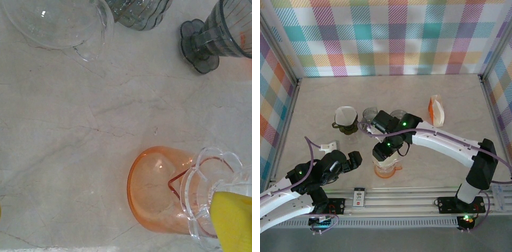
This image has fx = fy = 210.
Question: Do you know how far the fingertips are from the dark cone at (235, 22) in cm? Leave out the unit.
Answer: 36.8

